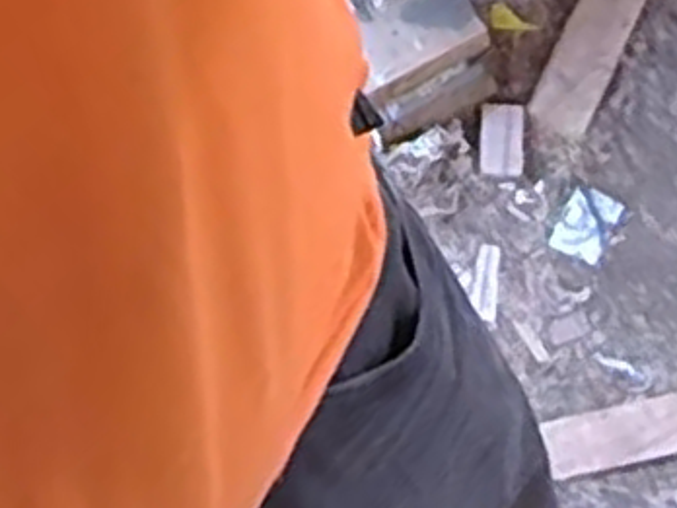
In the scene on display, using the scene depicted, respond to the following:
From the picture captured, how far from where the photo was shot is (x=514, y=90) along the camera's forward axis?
4.556ft

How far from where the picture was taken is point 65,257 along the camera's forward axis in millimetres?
227

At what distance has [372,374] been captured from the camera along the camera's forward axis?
52.6 cm

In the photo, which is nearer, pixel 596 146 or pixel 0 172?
pixel 0 172

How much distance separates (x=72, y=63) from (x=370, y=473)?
1.190ft

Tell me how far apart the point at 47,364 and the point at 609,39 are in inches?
48.70

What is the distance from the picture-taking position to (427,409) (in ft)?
1.84

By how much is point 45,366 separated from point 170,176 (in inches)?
1.61

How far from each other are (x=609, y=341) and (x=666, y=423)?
0.10 meters

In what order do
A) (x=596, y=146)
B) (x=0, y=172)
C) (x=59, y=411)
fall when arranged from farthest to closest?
(x=596, y=146)
(x=59, y=411)
(x=0, y=172)

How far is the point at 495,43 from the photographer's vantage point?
1.39 meters

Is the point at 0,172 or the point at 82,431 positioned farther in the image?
the point at 82,431

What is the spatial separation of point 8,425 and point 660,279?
1.15 metres

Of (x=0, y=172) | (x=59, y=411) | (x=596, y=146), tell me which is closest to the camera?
(x=0, y=172)

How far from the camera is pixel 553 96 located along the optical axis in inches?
54.61

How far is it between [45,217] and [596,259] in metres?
1.17

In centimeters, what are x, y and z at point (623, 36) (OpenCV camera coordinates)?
(31.5, -24.1, 141.3)

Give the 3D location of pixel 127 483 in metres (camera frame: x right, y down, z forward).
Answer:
(-0.043, 0.047, 0.285)

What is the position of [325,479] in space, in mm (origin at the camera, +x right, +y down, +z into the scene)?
(-4, 86, 512)

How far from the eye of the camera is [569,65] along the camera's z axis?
1394 millimetres

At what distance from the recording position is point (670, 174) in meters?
1.36

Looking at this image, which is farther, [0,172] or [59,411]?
[59,411]

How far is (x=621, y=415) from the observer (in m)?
1.30
